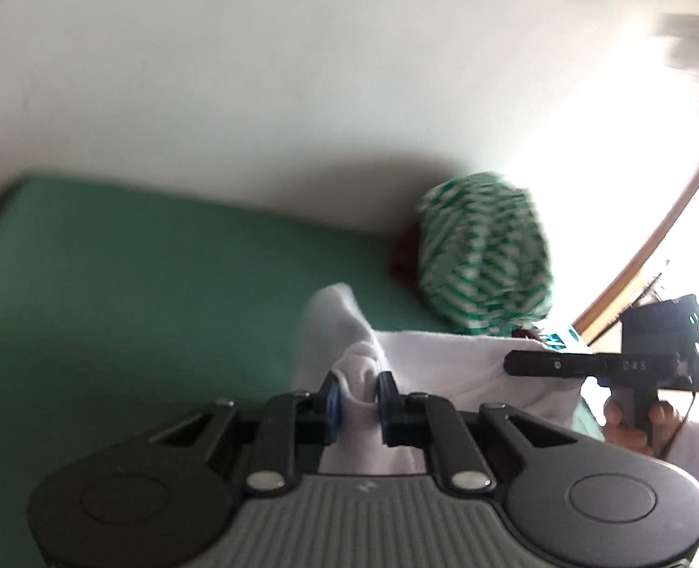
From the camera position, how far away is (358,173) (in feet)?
1.370

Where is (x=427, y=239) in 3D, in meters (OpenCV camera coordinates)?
(0.095, -0.056, 0.418)

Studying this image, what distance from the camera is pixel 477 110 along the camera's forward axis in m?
0.407

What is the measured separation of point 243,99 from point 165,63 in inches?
3.61

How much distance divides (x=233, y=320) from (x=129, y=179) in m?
0.196

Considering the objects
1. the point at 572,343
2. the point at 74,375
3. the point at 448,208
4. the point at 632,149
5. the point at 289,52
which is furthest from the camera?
the point at 572,343

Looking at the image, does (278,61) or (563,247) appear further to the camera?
(563,247)

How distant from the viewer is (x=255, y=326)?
0.313 metres

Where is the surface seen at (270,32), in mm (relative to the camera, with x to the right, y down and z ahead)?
(-78, -241, 261)

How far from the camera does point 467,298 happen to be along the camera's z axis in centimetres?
40.5

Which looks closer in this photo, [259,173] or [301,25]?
[301,25]

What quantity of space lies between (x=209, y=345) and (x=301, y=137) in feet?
0.778

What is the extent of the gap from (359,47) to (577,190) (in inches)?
22.69

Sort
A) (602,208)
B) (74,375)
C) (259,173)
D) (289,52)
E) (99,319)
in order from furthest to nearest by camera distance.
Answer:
(602,208) → (259,173) → (289,52) → (99,319) → (74,375)

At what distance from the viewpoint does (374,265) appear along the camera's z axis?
0.511 m

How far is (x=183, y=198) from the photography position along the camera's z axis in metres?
0.361

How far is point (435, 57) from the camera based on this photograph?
335mm

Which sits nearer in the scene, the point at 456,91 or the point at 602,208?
the point at 456,91

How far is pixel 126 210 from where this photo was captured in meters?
0.336

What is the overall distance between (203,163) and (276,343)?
8.08 inches

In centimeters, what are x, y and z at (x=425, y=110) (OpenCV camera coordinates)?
(9.1, -21.5, 38.3)

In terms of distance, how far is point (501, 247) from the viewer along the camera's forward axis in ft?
1.351

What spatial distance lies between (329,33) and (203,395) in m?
0.348
